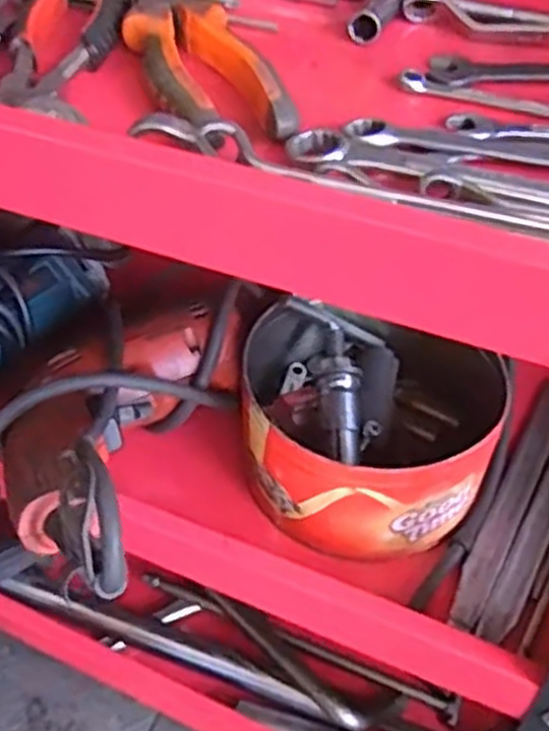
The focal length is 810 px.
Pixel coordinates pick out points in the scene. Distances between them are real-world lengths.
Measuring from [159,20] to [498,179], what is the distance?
17.9 cm

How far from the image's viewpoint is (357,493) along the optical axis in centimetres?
43.3

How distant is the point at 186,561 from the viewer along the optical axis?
0.452m

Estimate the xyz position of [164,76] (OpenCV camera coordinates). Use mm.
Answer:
(-49, -128, 350)

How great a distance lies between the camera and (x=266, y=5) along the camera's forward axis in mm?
442

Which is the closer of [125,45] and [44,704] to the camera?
[125,45]

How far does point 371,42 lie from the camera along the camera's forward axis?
0.412 meters

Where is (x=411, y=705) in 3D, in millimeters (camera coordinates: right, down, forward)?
(104, 257, 638)

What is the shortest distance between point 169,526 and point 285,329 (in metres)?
0.147

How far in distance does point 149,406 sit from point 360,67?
0.730ft

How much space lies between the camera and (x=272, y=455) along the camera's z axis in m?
0.449

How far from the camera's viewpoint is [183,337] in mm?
491

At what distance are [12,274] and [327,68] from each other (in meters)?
0.234

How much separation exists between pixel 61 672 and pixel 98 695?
0.039 meters

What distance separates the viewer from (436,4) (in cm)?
41.9

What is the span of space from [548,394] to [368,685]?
27.2 cm

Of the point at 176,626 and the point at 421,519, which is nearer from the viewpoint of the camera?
the point at 421,519

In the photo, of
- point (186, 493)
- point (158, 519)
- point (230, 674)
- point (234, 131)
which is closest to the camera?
point (234, 131)

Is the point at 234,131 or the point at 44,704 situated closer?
the point at 234,131

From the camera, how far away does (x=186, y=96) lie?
1.103 ft

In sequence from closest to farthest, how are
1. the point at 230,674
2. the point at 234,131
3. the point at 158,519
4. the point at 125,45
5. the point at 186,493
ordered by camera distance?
the point at 234,131, the point at 125,45, the point at 158,519, the point at 186,493, the point at 230,674

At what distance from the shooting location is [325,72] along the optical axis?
40.3cm

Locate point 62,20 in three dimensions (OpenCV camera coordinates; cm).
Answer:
(-11.3, -18.4, 42.1)
